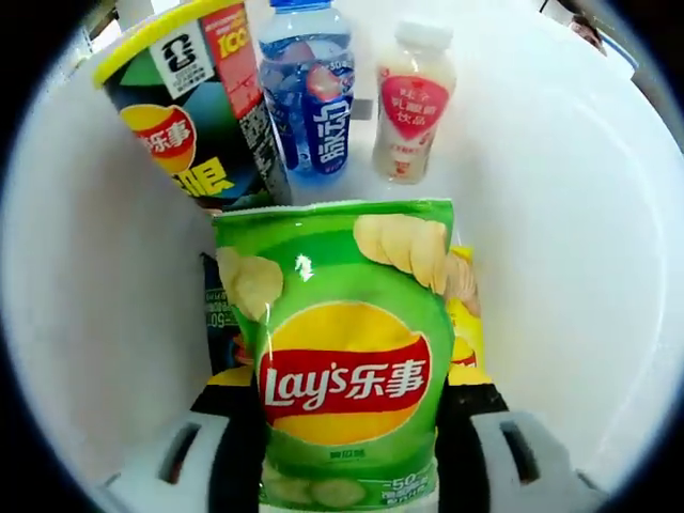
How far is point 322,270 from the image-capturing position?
0.080 metres

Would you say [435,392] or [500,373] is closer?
[435,392]

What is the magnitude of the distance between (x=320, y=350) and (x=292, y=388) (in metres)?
0.018

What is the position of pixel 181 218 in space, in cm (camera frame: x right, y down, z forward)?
(-12.7, -3.1, 13.3)

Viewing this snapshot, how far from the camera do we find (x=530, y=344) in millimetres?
126

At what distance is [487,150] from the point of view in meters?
0.163

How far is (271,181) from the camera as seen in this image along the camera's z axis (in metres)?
0.122

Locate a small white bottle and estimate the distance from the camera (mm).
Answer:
(413,102), 131 mm

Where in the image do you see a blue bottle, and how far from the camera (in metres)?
(310, 91), 0.113 metres

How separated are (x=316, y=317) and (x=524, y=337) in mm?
172

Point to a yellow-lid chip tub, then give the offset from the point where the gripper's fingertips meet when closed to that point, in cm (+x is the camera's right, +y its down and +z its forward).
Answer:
(192, 102), offset (-5.1, -10.5, -7.6)

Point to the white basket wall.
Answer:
(577, 235)

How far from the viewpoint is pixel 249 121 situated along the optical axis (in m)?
0.077

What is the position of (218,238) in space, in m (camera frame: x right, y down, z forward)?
(-0.057, -0.009, 0.086)

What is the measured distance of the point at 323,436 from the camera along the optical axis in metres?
0.064

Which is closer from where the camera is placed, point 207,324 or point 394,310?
point 394,310

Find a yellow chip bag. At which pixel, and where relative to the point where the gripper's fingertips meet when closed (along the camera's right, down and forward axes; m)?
(466,331), offset (0.083, -0.001, 0.010)

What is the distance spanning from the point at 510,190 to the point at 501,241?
1.80 inches

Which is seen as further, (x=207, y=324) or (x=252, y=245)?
(x=207, y=324)

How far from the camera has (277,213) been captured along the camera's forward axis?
0.281 ft

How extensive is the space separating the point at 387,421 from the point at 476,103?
0.254m

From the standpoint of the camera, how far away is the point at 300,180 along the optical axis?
0.212 meters

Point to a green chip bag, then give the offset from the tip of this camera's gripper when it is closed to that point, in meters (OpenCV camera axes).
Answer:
[344,353], offset (0.001, -0.019, -0.052)
